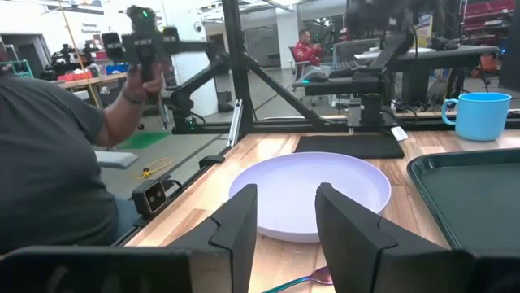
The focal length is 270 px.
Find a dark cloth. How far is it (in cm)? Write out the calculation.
Pixel: (363, 146)
Opposite edges: (296, 146), (400, 146)
Span in the image = 400 - 296 = 104 px
Real span ≈ 22.9 cm
Distance from the camera = focal length * real span / span in the image = 270 * 22.9 / 104 = 59.5 cm
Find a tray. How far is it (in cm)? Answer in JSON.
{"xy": [466, 181], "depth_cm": 42.2}
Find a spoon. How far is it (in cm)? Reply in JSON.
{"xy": [320, 277], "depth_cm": 29.0}
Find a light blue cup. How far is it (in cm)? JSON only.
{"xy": [483, 107], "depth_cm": 54.2}
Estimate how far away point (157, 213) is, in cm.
45.3
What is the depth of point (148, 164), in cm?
264.8
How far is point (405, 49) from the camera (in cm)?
75.5
